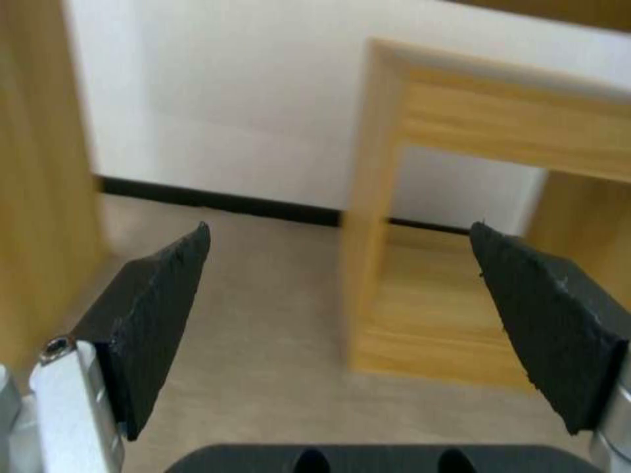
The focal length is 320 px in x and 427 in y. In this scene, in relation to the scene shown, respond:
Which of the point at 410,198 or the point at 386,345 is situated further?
the point at 410,198

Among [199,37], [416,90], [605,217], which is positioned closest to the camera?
[416,90]

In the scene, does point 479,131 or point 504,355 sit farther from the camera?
point 504,355

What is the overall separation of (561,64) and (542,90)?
615 mm

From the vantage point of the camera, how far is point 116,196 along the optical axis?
1.093 meters

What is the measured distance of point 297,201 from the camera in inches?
43.78

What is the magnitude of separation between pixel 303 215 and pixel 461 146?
0.671 metres

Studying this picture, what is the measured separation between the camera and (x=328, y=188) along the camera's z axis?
109.4 centimetres

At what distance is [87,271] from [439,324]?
87.5 cm

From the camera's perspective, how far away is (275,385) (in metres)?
0.667

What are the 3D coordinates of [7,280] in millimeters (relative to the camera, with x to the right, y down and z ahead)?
(-564, 61, 570)

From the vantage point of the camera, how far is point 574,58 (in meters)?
0.935

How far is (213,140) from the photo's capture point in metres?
1.030

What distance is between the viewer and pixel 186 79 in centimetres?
95.8

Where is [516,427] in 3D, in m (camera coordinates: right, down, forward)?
(0.415, 0.302, 0.660)

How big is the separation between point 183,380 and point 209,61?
0.678 meters

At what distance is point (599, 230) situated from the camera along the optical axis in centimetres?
69.4

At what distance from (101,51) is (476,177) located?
1.201 m

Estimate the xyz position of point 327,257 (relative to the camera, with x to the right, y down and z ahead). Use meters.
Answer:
(0.028, 0.052, 1.010)

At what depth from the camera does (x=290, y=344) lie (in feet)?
2.459

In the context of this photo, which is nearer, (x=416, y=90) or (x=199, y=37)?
(x=416, y=90)

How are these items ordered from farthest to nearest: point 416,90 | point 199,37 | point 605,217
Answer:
1. point 199,37
2. point 605,217
3. point 416,90

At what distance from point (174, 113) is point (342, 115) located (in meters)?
0.530
